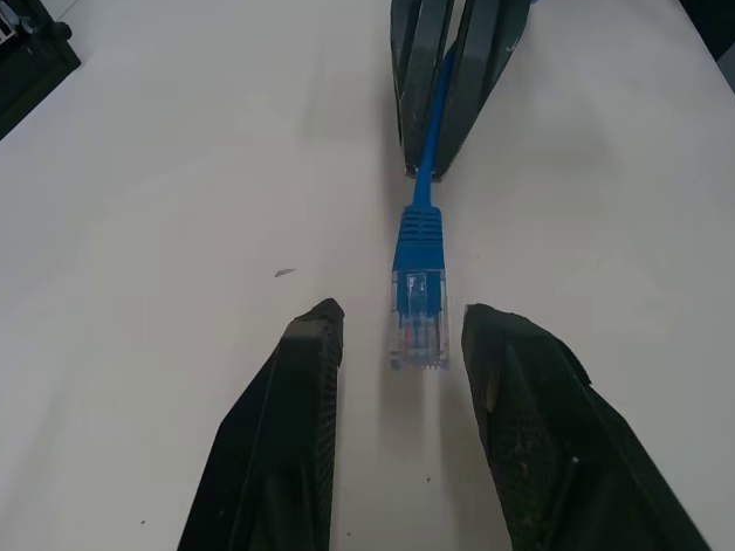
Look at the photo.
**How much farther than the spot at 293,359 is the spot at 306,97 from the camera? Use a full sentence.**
Relative to the camera, the spot at 306,97 is deeper than the spot at 293,359 by 0.133 m.

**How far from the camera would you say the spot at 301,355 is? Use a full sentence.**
From the viewpoint of this photo, the spot at 301,355 is 0.088 m away.

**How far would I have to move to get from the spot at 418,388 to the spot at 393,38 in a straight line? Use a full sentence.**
Measured in 3D, the distance from the spot at 418,388 to the spot at 393,38 is 0.093 m.

